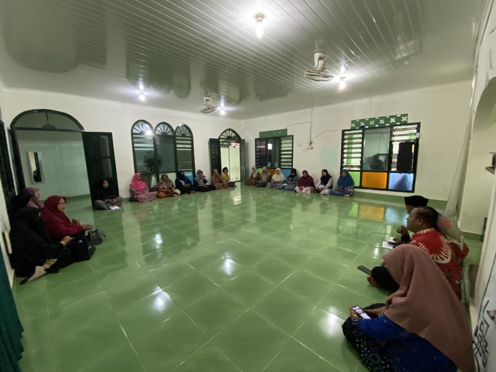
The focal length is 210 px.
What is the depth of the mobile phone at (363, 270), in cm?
252.5
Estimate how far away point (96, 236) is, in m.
3.51
